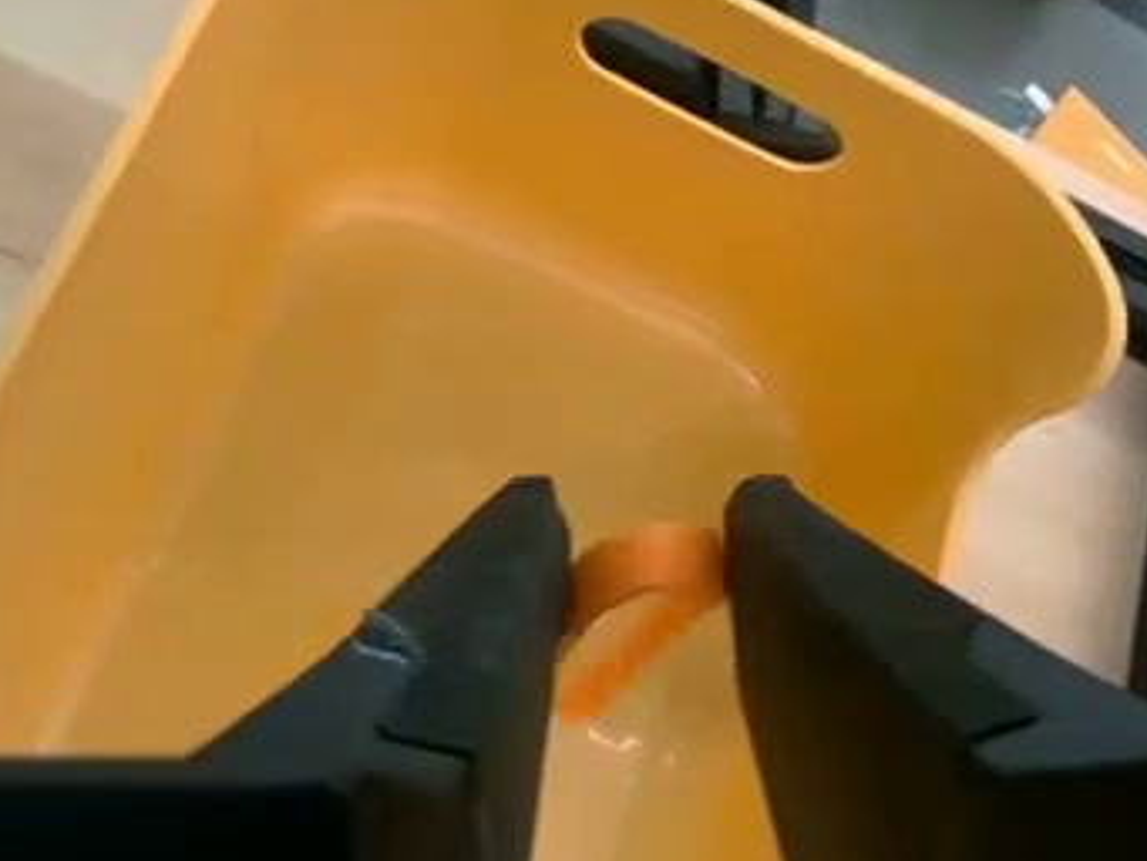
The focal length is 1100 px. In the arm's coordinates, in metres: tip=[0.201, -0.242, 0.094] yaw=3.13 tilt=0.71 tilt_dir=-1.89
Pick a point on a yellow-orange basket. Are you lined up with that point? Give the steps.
Yellow-orange basket: pixel (364, 253)
Where the gripper would land if lowered straight down: (662, 527)
Gap right in the picture ≈ -0.025 m
Gap up in the picture ≈ 0.067 m
Picture right, in the arm's axes = (cos(yaw), sin(yaw)) = (cos(3.13), sin(3.13)) = (-1.000, 0.012)
Picture up, in the arm's axes = (-sin(yaw), cos(yaw)) = (-0.012, -1.000)
Move = gap right × picture right + gap up × picture up = -0.025 × (-1.000, 0.012) + 0.067 × (-0.012, -1.000) = (0.024, -0.067) m
New position = tip + move = (0.201, -0.242) + (0.024, -0.067) = (0.225, -0.309) m
Length of the move = √(0.024² + (-0.067)²) = 0.071 m
Lined up (within 0.02 m)? 0.071 ≥ 0.02, so no
